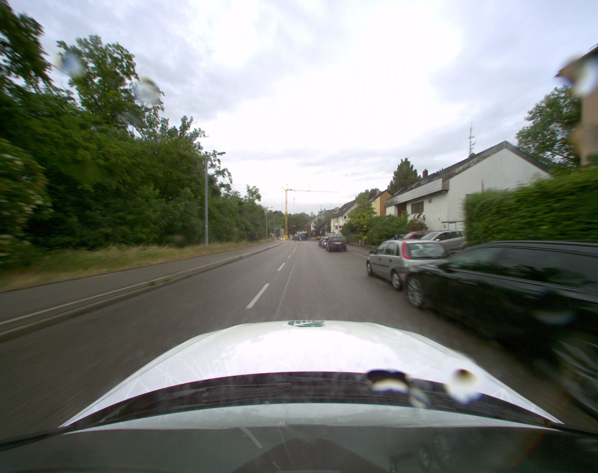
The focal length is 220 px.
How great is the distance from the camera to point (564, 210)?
6.18 metres

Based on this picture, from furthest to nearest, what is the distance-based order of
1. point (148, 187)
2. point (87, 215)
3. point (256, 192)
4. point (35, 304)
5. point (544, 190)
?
point (256, 192)
point (148, 187)
point (87, 215)
point (544, 190)
point (35, 304)

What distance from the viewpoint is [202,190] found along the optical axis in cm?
2229

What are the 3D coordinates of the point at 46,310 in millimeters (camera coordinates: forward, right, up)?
(4551, -5226, -1518)

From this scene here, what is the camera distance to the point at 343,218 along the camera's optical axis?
228ft

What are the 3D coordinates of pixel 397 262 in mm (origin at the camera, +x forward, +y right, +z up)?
(6261, 2637, -745)

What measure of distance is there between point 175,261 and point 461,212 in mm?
15112

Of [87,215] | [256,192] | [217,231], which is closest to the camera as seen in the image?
[87,215]

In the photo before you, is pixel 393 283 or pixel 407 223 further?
pixel 407 223

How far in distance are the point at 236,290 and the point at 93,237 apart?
37.7 feet

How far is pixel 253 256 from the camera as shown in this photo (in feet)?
62.9

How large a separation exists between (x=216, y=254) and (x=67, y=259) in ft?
29.8

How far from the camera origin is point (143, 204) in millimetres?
15751

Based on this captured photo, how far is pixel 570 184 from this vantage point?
6074mm

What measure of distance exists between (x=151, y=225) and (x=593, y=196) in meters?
22.2

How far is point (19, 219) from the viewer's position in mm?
7273

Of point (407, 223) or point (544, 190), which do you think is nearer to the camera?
point (544, 190)

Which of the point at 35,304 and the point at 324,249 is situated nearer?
the point at 35,304

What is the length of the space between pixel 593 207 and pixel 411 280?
5111mm

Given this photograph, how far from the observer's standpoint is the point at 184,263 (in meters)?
12.6

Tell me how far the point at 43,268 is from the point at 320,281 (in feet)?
38.8

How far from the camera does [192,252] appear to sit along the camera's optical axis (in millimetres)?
15829

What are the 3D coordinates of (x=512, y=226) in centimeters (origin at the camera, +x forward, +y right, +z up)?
(763, 715, 30)
